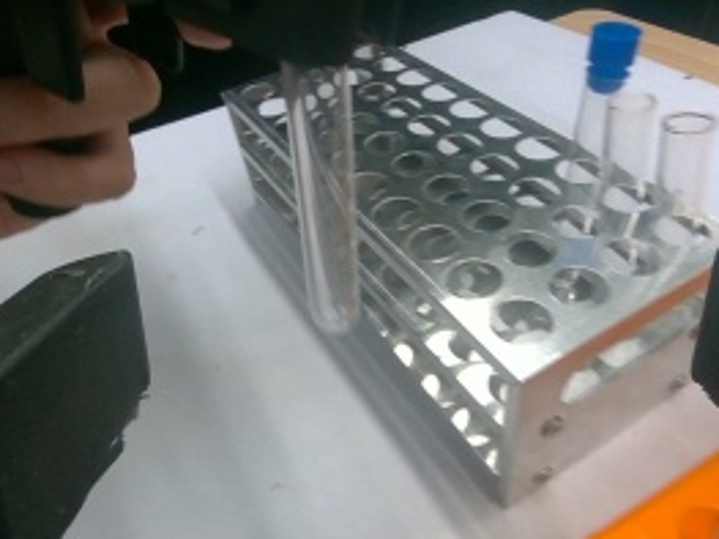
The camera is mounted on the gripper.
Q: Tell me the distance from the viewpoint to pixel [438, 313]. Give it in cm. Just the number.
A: 19.2
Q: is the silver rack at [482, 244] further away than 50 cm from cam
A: No.
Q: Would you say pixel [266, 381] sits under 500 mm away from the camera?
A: Yes.
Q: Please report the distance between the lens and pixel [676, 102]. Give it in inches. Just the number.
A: 15.9
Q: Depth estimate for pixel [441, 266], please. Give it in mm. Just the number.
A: 199
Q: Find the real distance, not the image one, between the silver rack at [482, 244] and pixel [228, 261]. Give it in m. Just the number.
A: 0.173
